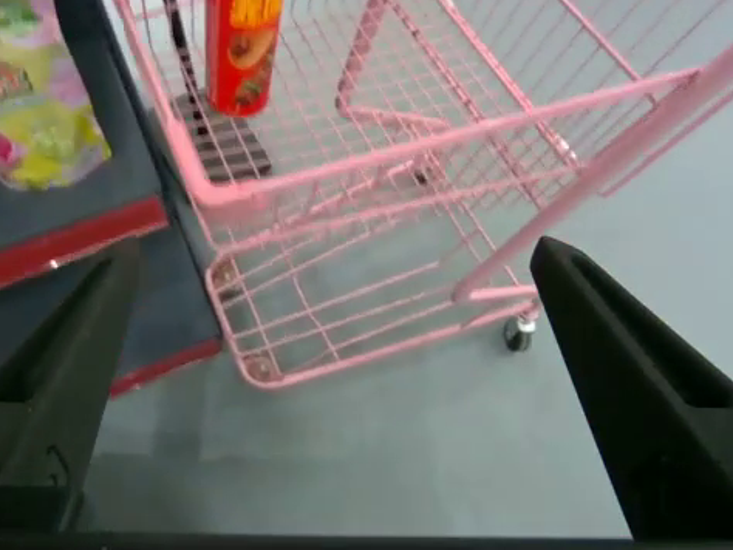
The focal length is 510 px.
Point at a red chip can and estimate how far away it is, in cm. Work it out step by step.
Location: (243, 48)
Edge pixels: (207, 55), (274, 55)
Size in the image = 274 − 207 = 67 px
Actual size ≈ 6.1 cm
Distance = focal length × actual size / size in the image = 510 × 6.1 / 67 = 46.4 cm
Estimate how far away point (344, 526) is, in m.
0.941
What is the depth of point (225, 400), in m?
1.010
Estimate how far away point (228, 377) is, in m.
1.025
